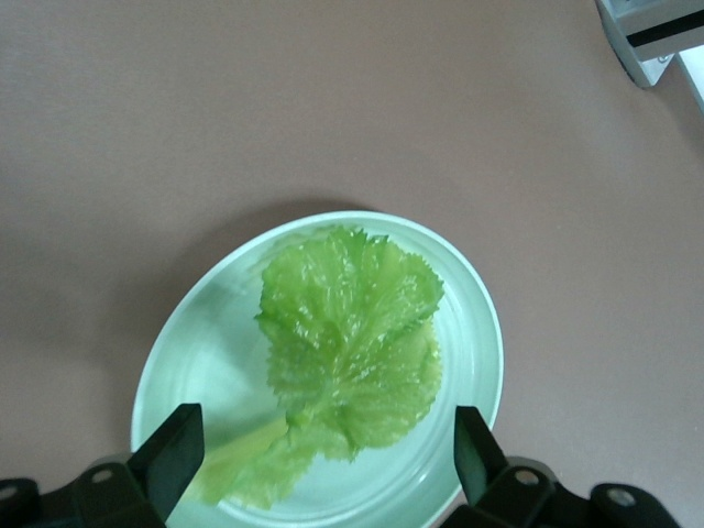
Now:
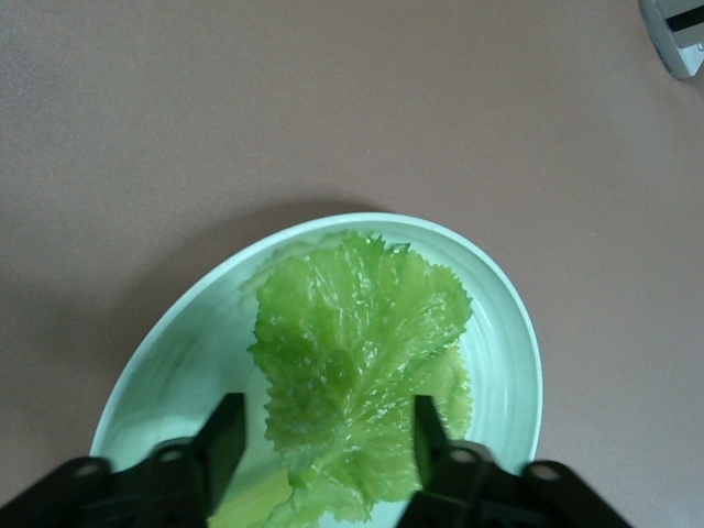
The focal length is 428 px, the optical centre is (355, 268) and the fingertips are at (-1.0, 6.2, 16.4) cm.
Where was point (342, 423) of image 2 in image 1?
[330, 379]
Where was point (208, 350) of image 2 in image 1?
[223, 318]
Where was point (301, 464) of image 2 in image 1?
[295, 406]
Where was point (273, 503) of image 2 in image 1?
[272, 438]
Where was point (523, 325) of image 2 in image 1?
[485, 305]
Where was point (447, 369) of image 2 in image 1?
[421, 340]
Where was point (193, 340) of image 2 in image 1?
[212, 310]
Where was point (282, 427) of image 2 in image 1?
[279, 376]
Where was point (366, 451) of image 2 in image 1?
[352, 405]
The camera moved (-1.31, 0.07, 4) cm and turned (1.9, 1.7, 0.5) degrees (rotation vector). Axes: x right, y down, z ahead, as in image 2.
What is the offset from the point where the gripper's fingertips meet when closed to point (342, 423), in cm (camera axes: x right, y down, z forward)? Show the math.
Match in image 1: (330, 379)
Lens distortion: small
With the camera's turn undone = (330, 379) rotated by (-1.9, -1.7, -0.5) degrees = (318, 395)
Disparity in y = 395 - 423 = -28 px
Pixels from centre = 395 - 268 = 127 px
Depth = (focal length * move down - pixels from centre * move ahead) / disparity = (428 * 0.07 - 127 * 4) / (-28) = (29.96 - 508) / (-28) = -478.04 / (-28) = 17.1 cm
Right of the camera = (x - centre x) * depth / focal length = (342 - 355) * 17.1 / 428 = -0.5 cm
Down from the camera = (y - centre y) * depth / focal length = (423 - 268) * 17.1 / 428 = 6.2 cm
Offset = (right, down, depth) - fingertips = (-0.5, 6.2, 17.1) - (-1.0, 6.2, 16.4) = (0.5, 0.0, 0.7) cm
Is that point where the fingertips would close? maybe
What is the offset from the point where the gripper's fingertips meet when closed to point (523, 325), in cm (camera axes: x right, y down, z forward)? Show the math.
Match in image 1: (485, 305)
Lens distortion: small
With the camera's turn undone = (485, 305) rotated by (-1.9, -1.7, -0.5) degrees = (472, 318)
Disparity in x = 472 - 523 = -51 px
Pixels from centre = 472 - 355 = 117 px
Depth = (focal length * move right - pixels from centre * move ahead) / disparity = (428 * (-1.31) - 117 * 4) / (-51) = (-560.68 - 468) / (-51) = -1028.68 / (-51) = 20.2 cm
Right of the camera = (x - centre x) * depth / focal length = (523 - 355) * 20.2 / 428 = 7.9 cm
Down from the camera = (y - centre y) * depth / focal length = (325 - 268) * 20.2 / 428 = 2.7 cm
Offset = (right, down, depth) - fingertips = (7.9, 2.7, 20.2) - (-1.0, 6.2, 16.4) = (8.9, -3.5, 3.8) cm
Is that point where the fingertips would close? no
